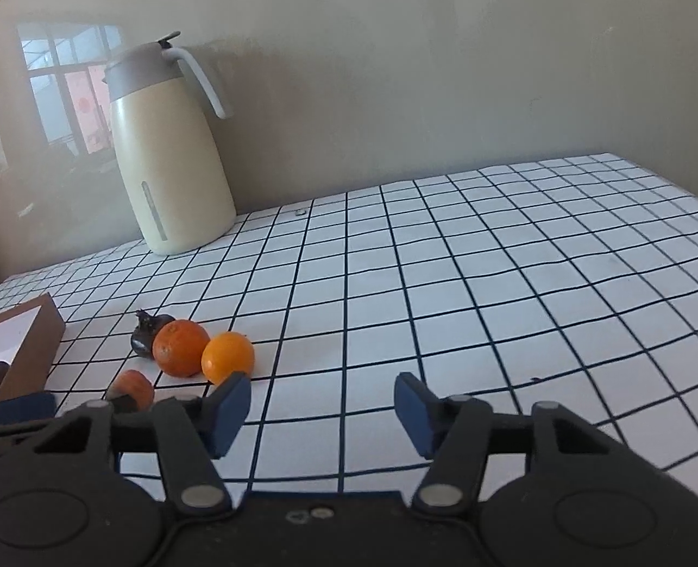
Question: How far from the camera would you say the spot at [601, 66] is?
Answer: about 0.466 m

Question: What depth would a depth sensor at the camera report for the spot at [200, 225]?
Answer: about 0.478 m

Question: Under 0.21 m from the camera, the spot at [472, 413]? Answer yes or no.
Answer: yes

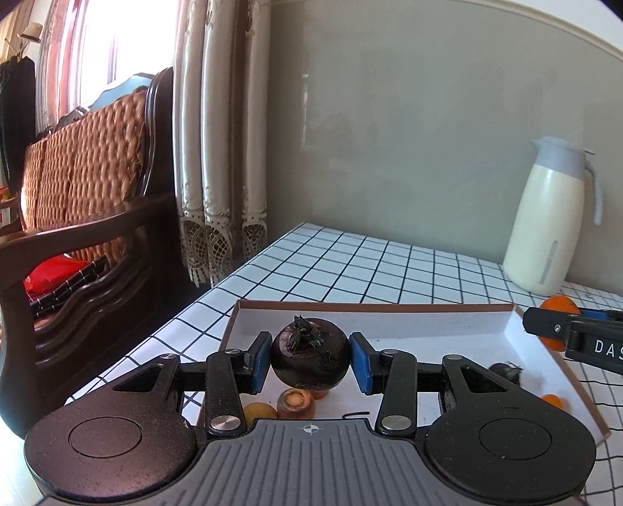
Question: How far from the camera would you say the spot at [424, 86] is?
Answer: about 0.447 m

Question: What depth would a depth sensor at the camera report for the spot at [397, 122]?
Answer: about 0.497 m

Question: Under 1 m from the camera, the spot at [375, 68]? Answer yes or no.
Answer: yes

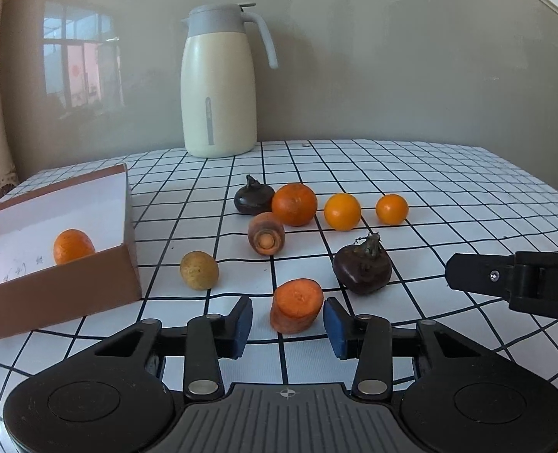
Question: How far from the camera would you say the spot at [507, 115] is?
Answer: about 0.573 m

Question: What depth would a depth sensor at the camera report for the spot at [288, 31]?
Answer: about 0.477 m

Question: Under 0.9 m from the camera, the spot at [478, 90]? Answer yes or no.
Answer: yes

